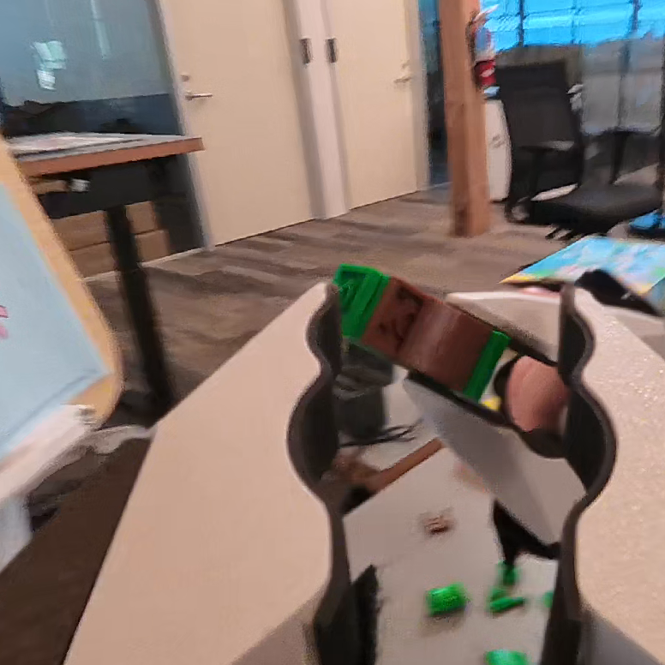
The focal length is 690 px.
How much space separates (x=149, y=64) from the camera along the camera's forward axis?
4.21 meters

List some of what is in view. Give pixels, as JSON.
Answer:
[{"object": "colourful box", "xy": [608, 261]}]

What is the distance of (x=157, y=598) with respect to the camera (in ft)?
0.24

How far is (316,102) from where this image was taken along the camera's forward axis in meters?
4.93

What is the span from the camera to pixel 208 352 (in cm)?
290.9
